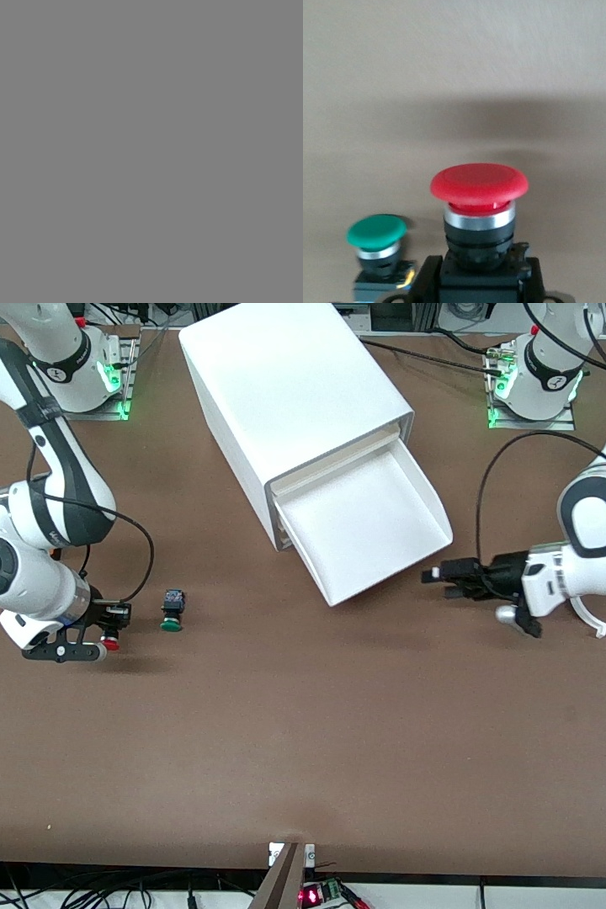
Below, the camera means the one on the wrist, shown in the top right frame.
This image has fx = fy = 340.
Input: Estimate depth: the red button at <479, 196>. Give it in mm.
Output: 130 mm.
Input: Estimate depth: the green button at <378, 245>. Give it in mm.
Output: 235 mm.
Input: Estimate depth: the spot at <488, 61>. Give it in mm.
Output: 221 mm.
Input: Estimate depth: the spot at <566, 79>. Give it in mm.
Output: 214 mm.
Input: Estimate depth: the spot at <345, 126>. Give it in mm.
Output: 253 mm.
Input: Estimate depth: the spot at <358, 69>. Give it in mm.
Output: 241 mm.
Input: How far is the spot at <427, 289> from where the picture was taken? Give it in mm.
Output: 133 mm.
